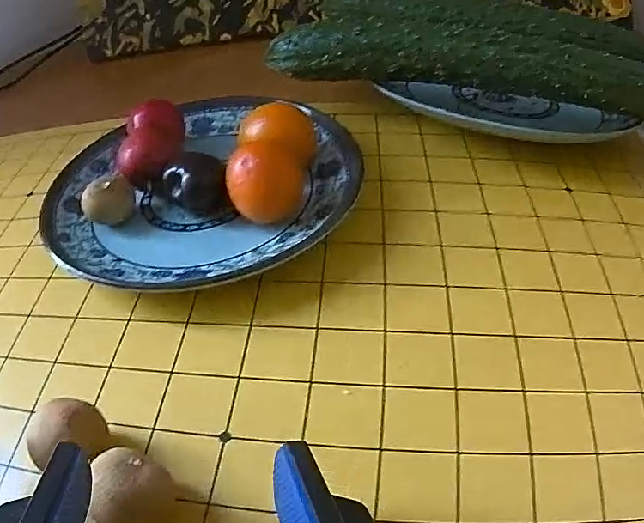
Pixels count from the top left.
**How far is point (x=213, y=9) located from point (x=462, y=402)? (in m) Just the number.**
0.373

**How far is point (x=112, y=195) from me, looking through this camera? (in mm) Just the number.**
212

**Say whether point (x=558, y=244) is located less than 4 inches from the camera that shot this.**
No.

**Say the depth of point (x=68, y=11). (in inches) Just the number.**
18.2

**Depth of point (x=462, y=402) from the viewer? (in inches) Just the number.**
6.3

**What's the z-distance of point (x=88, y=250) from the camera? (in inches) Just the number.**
8.2

